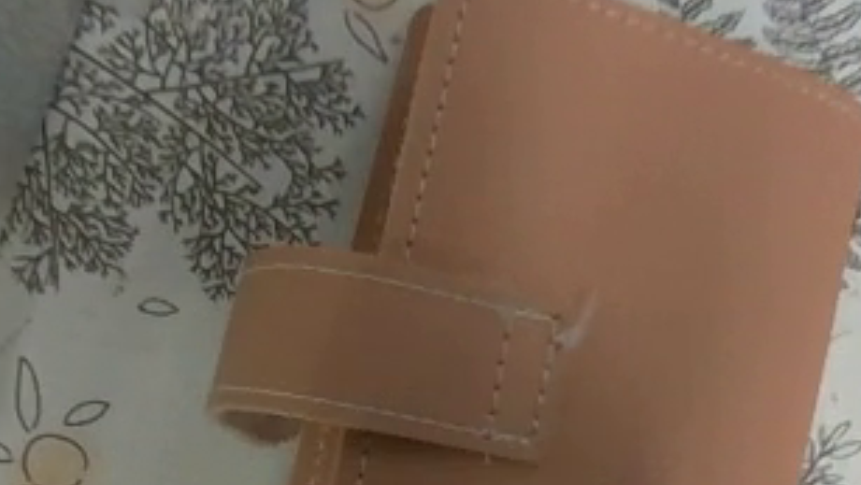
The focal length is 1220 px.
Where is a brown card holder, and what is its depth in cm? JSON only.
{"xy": [537, 363], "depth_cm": 15.9}
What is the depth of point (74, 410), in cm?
18.5
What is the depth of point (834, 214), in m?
0.18
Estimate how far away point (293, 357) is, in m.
0.15
